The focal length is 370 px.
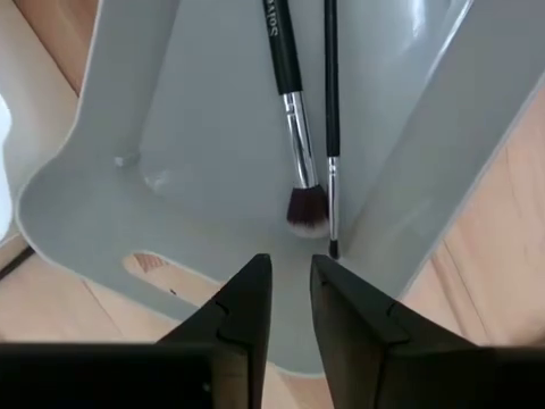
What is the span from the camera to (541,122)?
175 mm

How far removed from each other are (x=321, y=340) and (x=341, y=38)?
0.138 meters

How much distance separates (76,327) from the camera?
0.251 meters

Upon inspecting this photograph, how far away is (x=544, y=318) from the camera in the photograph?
20.3 cm

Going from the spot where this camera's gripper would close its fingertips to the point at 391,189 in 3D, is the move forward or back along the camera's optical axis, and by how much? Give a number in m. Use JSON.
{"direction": "forward", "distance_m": 0.062}

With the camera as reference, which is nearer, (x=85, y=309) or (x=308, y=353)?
(x=308, y=353)

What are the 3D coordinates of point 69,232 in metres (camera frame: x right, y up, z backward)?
(-0.083, -0.011, -0.147)

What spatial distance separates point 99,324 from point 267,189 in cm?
15.6

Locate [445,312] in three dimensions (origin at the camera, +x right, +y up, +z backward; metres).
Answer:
(0.097, -0.061, -0.210)

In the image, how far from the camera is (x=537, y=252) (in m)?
0.193

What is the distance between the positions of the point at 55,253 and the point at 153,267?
94mm

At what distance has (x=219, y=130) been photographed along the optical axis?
0.193 m

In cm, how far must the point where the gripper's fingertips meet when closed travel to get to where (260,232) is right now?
9.6

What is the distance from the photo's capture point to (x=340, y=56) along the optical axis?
0.175 metres

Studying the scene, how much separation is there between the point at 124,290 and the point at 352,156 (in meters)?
0.123

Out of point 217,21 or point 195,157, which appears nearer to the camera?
point 217,21

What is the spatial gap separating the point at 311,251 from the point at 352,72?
0.306 feet

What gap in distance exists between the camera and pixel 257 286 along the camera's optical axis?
8.1cm

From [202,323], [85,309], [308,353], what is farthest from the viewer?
[85,309]

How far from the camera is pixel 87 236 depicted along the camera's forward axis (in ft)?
0.496

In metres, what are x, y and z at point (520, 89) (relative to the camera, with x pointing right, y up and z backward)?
(0.068, 0.032, -0.104)

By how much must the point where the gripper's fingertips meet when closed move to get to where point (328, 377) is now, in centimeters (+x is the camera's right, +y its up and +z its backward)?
(0.7, -2.2, 2.2)

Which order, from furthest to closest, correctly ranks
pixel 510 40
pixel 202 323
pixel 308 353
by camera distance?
pixel 308 353 → pixel 510 40 → pixel 202 323

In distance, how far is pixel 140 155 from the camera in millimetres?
201

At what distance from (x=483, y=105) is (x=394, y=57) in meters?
0.064

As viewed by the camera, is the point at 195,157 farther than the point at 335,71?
Yes

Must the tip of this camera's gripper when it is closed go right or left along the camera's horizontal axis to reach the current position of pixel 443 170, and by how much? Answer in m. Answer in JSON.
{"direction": "right", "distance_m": 0.053}
